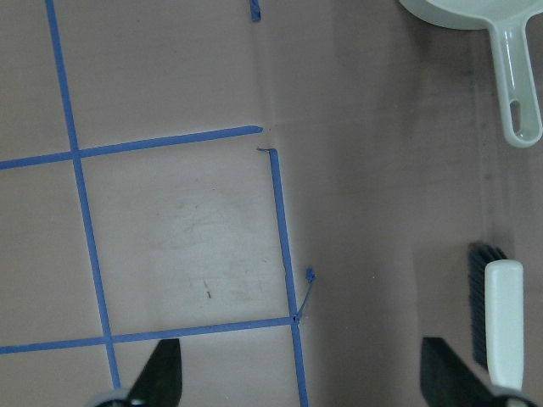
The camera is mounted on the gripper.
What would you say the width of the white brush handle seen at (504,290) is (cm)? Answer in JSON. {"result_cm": 3.8}
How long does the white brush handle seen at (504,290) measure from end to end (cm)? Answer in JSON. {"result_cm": 14.2}
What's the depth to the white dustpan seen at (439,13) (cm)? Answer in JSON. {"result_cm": 42.4}
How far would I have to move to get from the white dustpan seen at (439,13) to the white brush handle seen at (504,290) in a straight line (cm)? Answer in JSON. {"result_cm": 30.6}
